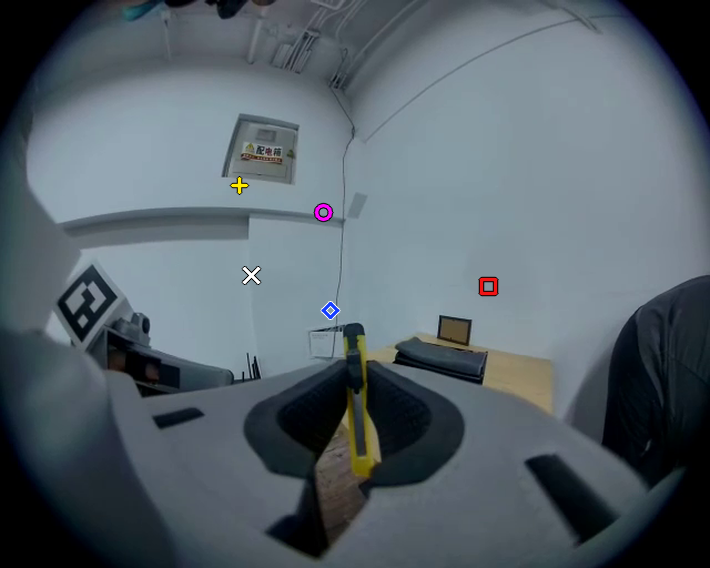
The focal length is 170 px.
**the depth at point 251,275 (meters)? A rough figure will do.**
Roughly 0.92 m.

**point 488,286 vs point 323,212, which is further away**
Point 323,212.

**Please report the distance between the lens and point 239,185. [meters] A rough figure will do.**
Roughly 0.81 m.

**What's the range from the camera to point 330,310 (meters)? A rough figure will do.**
Somewhere near 1.20 m.

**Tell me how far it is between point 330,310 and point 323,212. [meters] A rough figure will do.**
It's about 0.70 m.

